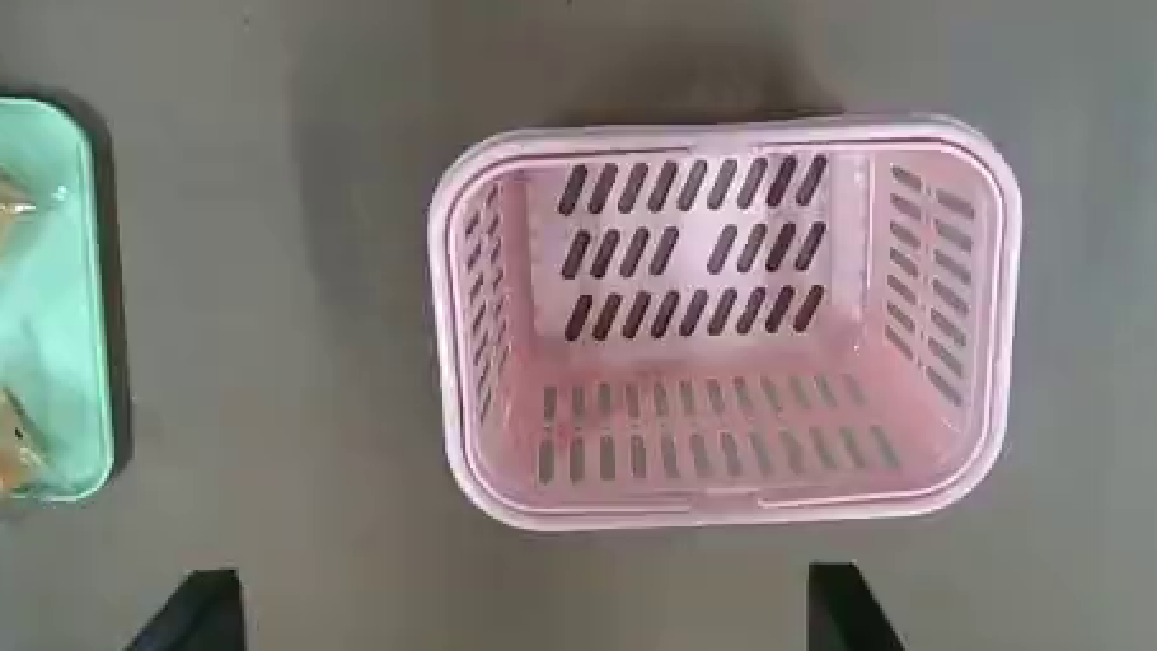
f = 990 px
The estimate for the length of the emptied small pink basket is 11 inches.
